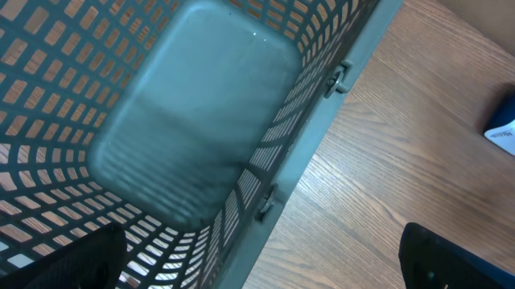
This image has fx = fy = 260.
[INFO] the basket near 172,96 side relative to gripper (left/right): left
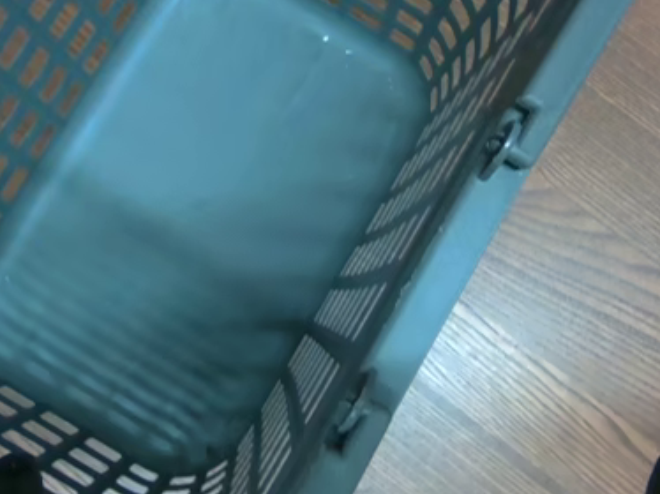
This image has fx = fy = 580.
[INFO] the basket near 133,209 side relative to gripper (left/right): left
